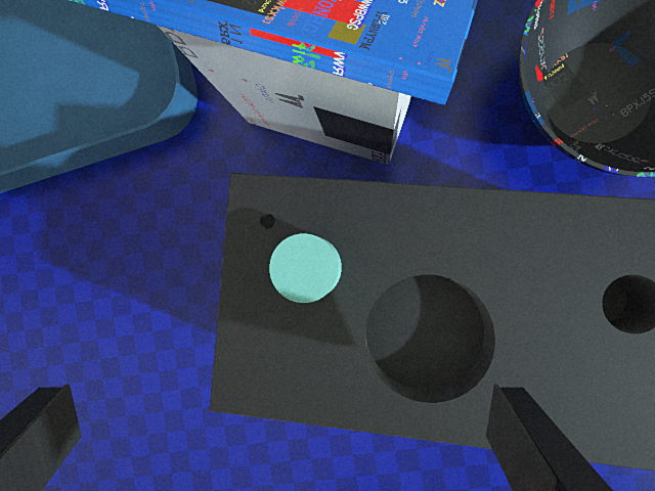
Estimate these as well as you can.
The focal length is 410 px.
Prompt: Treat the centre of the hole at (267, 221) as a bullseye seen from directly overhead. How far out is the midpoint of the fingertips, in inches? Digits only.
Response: 2

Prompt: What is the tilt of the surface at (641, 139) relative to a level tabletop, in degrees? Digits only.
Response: 51

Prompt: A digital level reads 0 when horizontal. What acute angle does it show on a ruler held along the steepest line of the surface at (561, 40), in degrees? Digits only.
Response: 51

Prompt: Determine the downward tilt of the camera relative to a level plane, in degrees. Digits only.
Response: 83

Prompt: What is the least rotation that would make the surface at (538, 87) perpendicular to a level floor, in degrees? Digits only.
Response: 40

